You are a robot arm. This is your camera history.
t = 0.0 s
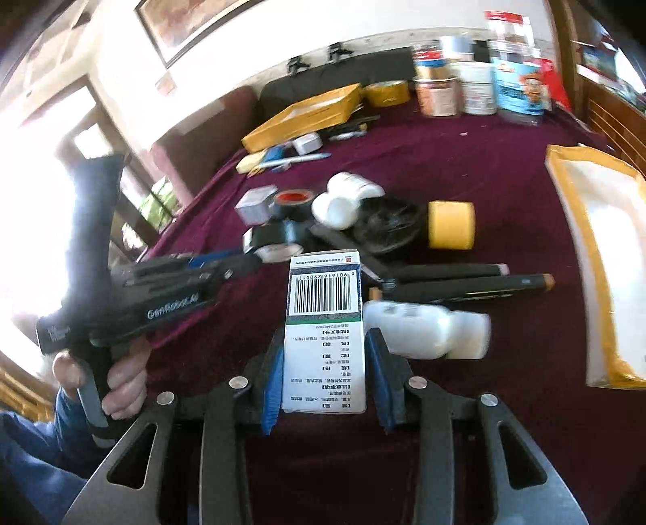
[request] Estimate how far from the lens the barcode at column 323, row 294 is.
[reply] About 10.8 centimetres.
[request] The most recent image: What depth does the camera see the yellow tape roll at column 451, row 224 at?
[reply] About 16.7 centimetres.
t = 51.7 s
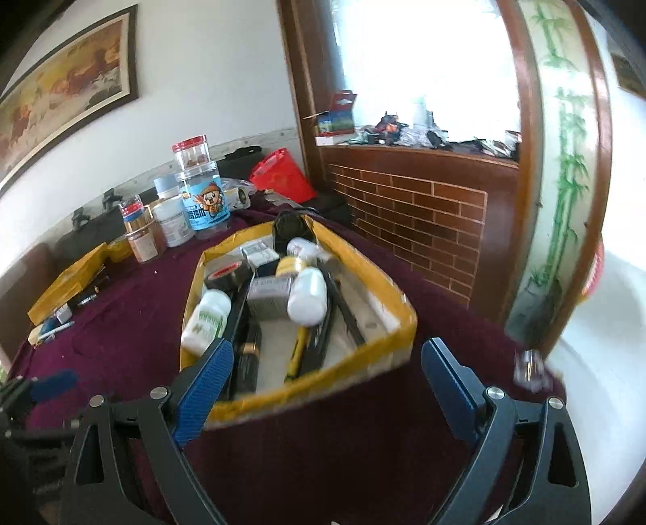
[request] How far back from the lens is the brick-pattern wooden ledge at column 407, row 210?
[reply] About 92.3 centimetres.
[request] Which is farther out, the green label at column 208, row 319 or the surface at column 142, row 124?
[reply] The surface at column 142, row 124.
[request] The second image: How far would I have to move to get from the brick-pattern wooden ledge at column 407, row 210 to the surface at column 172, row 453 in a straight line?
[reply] About 100.0 centimetres.
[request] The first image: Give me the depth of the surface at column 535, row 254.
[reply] About 15.5 centimetres.
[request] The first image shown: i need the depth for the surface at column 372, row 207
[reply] About 21.0 centimetres.
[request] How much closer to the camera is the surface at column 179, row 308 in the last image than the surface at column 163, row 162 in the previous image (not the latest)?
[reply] 76.9 centimetres.
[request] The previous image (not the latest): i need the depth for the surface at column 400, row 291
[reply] About 16.2 centimetres.
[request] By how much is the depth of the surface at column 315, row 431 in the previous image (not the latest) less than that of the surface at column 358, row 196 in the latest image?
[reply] 103.2 centimetres.
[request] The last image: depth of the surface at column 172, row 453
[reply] About 4.2 centimetres.
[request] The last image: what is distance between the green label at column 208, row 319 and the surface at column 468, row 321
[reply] About 24.0 centimetres.
